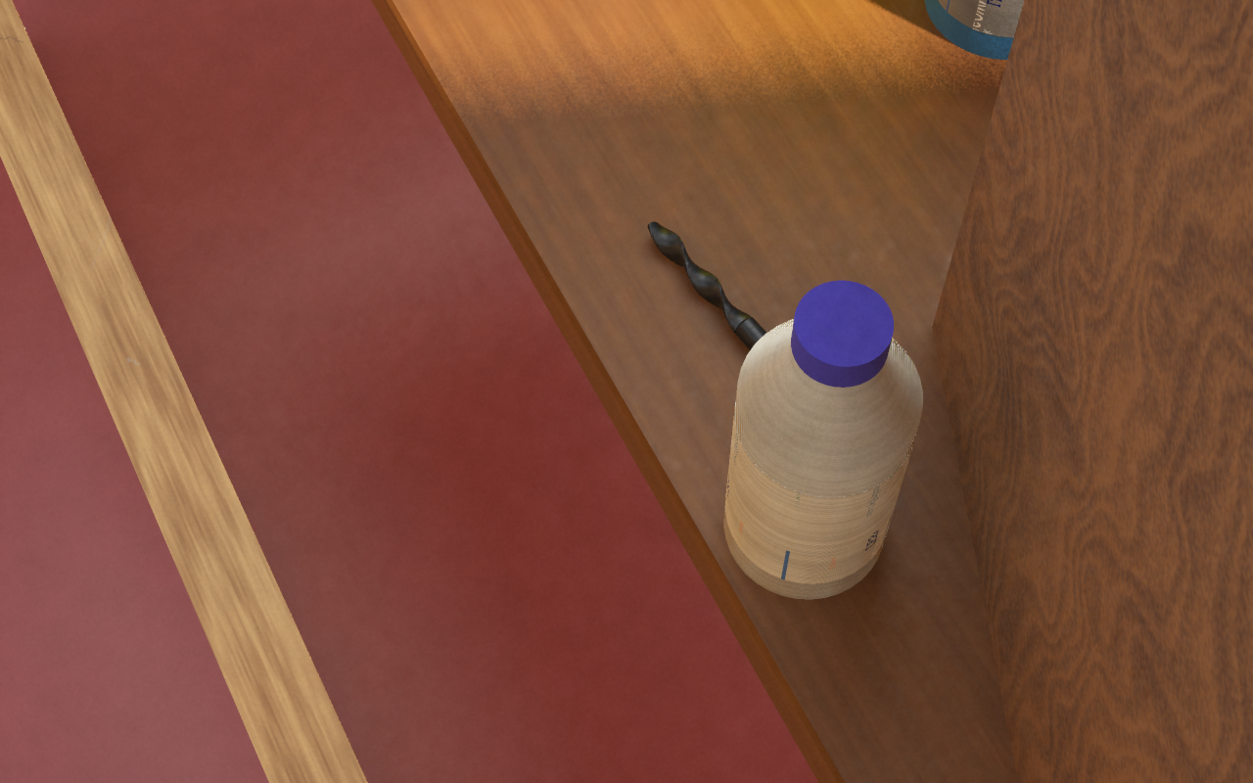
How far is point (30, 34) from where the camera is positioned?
1.947 m

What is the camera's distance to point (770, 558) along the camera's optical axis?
649mm

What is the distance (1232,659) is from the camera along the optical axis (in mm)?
420

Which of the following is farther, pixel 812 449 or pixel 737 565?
pixel 737 565

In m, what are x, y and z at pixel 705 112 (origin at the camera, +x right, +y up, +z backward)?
(0.033, 0.117, -0.775)

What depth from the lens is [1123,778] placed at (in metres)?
0.514

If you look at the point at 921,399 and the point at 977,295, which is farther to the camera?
the point at 977,295

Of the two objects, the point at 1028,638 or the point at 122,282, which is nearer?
the point at 122,282

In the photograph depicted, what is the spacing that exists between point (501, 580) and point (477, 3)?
3.010 ft

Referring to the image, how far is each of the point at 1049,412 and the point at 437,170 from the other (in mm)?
1361

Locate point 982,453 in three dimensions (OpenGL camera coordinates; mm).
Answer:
(126, -22, -656)

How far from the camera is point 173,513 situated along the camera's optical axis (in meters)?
0.454

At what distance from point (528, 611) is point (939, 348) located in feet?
3.189

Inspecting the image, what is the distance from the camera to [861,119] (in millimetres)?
773

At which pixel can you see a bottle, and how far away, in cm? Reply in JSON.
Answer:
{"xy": [820, 443], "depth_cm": 57.5}

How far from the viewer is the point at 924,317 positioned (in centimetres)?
72.8

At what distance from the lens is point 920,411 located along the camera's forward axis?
1.939 ft

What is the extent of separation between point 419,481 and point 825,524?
1119mm
